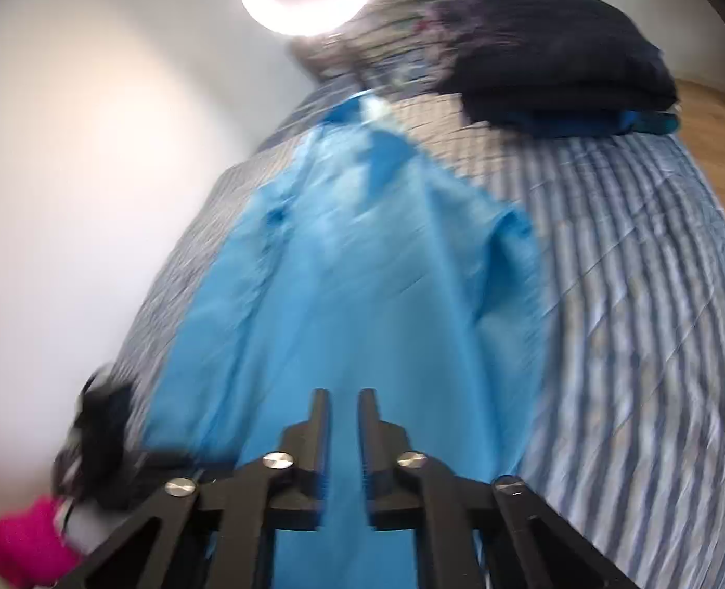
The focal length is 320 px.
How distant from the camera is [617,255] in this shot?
21.5cm

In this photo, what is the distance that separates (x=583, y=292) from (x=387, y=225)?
21.4 centimetres

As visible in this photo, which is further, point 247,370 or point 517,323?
point 247,370

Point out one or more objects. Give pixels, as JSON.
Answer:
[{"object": "striped bed", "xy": [635, 293]}]

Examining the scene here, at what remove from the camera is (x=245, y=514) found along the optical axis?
0.06 meters

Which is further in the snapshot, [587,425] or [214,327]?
[214,327]

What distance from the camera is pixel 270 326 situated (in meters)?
0.35

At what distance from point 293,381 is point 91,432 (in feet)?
0.67

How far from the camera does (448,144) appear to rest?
0.42 meters

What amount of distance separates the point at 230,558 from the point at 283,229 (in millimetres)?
451

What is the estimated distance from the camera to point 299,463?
7.7 cm

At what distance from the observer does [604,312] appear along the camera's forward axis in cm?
19.9

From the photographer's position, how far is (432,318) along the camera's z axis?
25.5 centimetres

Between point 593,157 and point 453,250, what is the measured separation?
0.23m

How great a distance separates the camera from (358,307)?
0.31m

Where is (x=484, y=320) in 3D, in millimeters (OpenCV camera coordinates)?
(96, 19, 240)

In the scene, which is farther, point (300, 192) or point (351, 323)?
point (300, 192)

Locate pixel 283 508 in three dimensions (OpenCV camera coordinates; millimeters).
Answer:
(-19, 51, 63)
